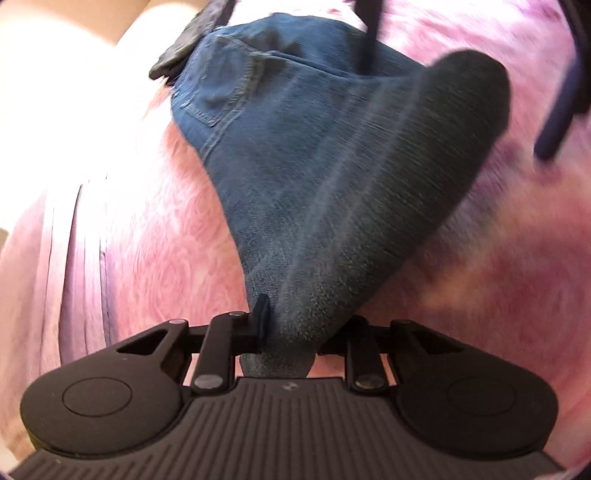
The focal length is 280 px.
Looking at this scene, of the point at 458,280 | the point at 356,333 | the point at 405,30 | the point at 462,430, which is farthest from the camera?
the point at 405,30

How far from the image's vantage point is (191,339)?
92mm

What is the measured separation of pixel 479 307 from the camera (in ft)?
0.381

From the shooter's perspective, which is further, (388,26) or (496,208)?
(388,26)

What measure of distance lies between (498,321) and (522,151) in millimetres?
98

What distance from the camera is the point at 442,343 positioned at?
0.255ft

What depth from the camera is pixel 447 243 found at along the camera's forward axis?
0.440 ft

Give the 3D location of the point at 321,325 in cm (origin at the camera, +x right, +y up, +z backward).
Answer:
(0.9, -3.1, -10.2)

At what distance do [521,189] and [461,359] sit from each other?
112mm

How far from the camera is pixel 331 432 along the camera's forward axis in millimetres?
46

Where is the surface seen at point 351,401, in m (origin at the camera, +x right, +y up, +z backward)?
(0.013, -0.036, -0.055)

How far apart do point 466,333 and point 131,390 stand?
146mm

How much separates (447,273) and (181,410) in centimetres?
13.6

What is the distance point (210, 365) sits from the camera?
6.9 centimetres

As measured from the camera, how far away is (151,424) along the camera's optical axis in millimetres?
43

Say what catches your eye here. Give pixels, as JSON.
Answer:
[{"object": "back pocket", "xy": [218, 81]}, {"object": "pink rose-patterned bedspread", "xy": [148, 229]}]

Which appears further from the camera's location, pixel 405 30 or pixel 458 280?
pixel 405 30

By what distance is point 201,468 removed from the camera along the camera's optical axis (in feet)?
0.117
